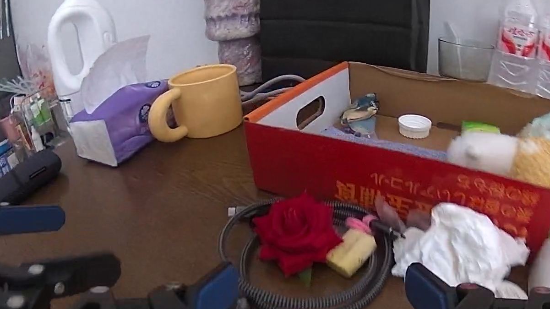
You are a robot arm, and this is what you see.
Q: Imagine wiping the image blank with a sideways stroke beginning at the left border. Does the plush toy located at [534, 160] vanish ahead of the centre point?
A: No
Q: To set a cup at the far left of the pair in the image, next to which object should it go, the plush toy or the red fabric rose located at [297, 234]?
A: The red fabric rose
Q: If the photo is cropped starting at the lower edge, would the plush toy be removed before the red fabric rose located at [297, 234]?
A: No
